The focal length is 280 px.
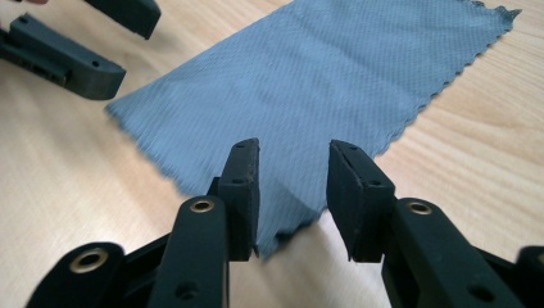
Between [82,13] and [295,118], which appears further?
[82,13]

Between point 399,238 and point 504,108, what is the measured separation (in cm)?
14.4

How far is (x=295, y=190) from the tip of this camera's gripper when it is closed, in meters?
0.019

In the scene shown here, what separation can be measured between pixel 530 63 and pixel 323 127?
14.6 cm

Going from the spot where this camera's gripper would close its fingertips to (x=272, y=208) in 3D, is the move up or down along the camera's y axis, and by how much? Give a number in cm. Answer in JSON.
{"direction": "down", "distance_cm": 1.8}

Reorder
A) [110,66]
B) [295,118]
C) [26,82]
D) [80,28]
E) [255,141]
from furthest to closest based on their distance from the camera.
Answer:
[80,28], [26,82], [295,118], [110,66], [255,141]

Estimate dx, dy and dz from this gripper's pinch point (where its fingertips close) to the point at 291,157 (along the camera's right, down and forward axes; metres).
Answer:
(0.001, -0.005, 0.025)

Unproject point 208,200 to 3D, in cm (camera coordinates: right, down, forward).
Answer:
(-1.6, 1.2, 7.0)

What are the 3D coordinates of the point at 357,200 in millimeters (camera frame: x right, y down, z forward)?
(23, 13, 75)

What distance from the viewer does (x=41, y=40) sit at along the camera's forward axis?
10.8 cm

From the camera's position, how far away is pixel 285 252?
4.49 inches

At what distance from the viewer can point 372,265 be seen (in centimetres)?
11.1

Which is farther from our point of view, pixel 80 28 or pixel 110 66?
pixel 80 28

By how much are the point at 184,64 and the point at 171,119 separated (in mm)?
47

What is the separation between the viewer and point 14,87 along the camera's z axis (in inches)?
6.62

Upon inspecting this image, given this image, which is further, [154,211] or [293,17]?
[293,17]

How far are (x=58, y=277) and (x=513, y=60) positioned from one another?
246mm

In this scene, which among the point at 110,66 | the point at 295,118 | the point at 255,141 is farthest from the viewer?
the point at 295,118

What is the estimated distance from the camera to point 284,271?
0.110m

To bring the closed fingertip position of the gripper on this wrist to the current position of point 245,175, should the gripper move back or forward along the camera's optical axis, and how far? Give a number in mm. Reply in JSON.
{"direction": "back", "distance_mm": 38}

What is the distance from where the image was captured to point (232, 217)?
0.072 m

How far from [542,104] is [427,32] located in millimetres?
81

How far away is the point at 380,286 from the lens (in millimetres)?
106

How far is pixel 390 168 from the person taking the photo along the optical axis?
0.135m

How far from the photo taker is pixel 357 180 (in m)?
0.075

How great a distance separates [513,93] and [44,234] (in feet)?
0.831

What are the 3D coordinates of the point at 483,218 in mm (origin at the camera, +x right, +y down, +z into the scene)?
(92, 28, 121)
